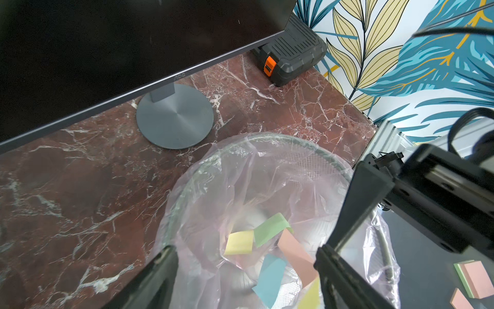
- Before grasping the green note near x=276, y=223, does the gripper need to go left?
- No
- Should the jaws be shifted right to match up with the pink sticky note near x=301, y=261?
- Yes
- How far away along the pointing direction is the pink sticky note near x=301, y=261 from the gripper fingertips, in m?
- 0.097 metres
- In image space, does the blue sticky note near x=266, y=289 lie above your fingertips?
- No
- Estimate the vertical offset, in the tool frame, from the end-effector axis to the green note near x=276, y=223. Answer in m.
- Down 0.140 metres
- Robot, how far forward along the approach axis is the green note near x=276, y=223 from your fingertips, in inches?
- 5.8 inches
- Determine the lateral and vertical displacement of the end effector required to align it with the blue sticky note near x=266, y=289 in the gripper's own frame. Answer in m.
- Right 0.035 metres, down 0.241 metres
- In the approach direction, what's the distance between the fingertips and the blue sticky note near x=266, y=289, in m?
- 0.104 metres
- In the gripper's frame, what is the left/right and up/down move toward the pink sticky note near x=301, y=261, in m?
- Right 0.080 metres, down 0.158 metres
